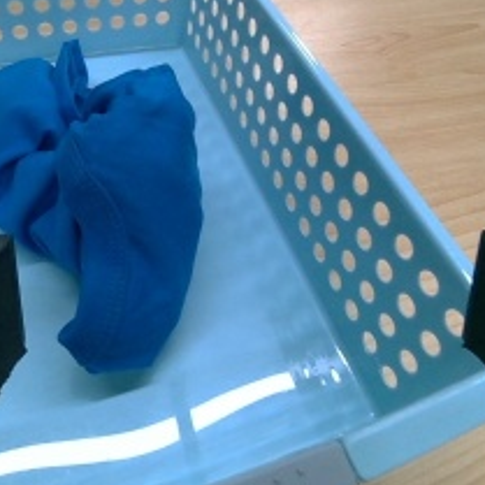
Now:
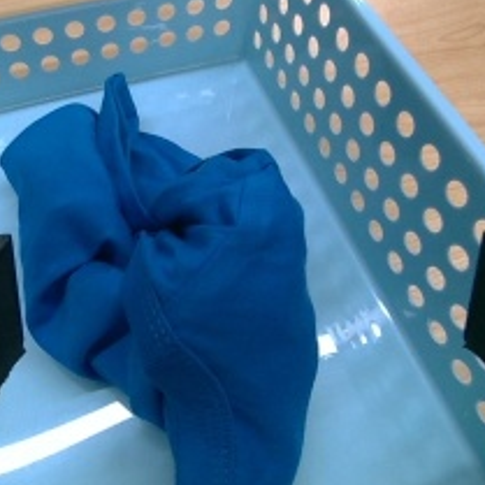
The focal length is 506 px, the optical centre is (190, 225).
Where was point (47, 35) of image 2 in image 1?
[19, 7]
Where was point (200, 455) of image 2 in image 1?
[102, 269]
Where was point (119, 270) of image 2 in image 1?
[54, 150]
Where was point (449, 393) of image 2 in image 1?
[313, 275]
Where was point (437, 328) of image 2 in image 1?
[303, 222]
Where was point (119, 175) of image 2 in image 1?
[63, 93]
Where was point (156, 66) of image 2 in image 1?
[108, 44]
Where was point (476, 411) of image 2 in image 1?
[329, 281]
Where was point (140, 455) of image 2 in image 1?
[64, 310]
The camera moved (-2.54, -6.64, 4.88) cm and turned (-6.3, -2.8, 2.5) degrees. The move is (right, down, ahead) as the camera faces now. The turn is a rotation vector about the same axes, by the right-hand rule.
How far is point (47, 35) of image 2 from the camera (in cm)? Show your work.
Same point in image 1: (19, 7)
Lens distortion: small
Without the rotation = (19, 7) rotated by (6.3, 2.8, -2.5) degrees = (27, -51)
Parallax in y = -51 - 35 = -86 px
Pixels from centre = -51 - 225 = -276 px
Depth = (focal length · move down - pixels from centre · move ahead) / parallax = (506 · (-6.64) - (-276) · 4.88) / (-86) = (-3359.84 - (-1346.88)) / (-86) = -2012.96 / (-86) = 23.4 cm
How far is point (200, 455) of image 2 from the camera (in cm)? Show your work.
Same point in image 1: (102, 269)
Lens distortion: small
Without the rotation = (102, 269) rotated by (6.3, 2.8, -2.5) degrees = (128, 216)
Parallax in y = 216 - 455 = -239 px
Pixels from centre = 216 - 225 = -9 px
Depth = (focal length · move down - pixels from centre · move ahead) / parallax = (506 · (-6.64) - (-9) · 4.88) / (-239) = (-3359.84 - (-43.92)) / (-239) = -3315.92 / (-239) = 13.9 cm
